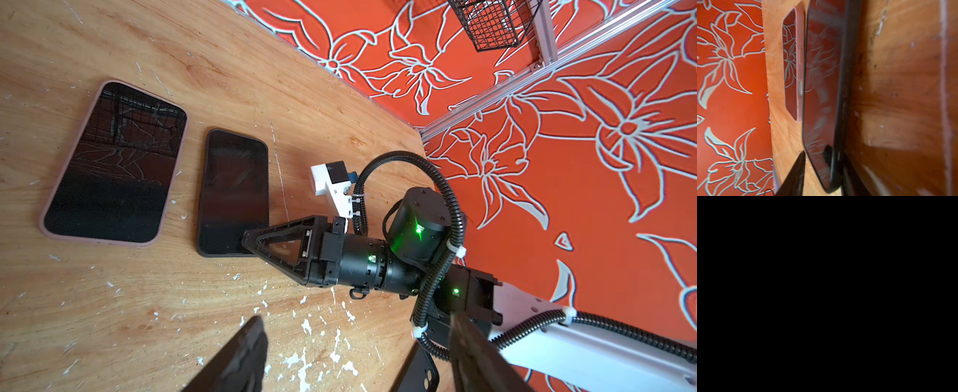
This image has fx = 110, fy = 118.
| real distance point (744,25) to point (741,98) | 11.8 inches |
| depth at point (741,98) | 19.0 inches |
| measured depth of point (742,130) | 19.8 inches |
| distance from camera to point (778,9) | 9.1 inches |
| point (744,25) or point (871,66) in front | point (871,66) |
